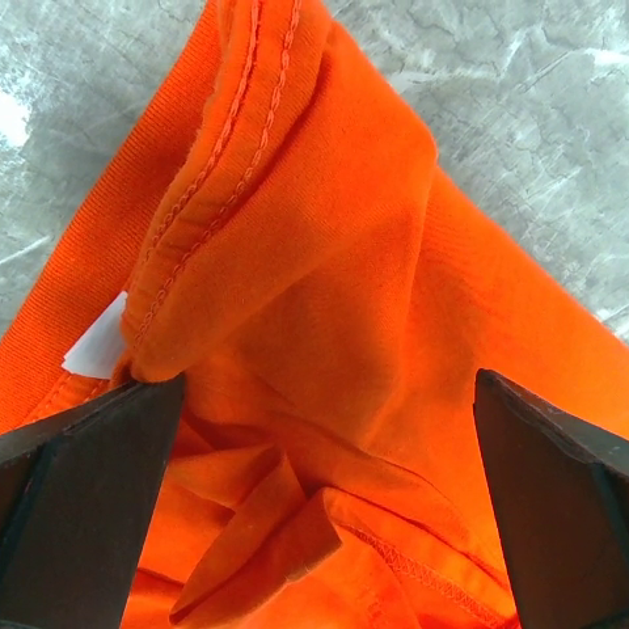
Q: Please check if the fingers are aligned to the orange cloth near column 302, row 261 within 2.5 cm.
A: No.
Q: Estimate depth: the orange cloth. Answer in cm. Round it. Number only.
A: 13
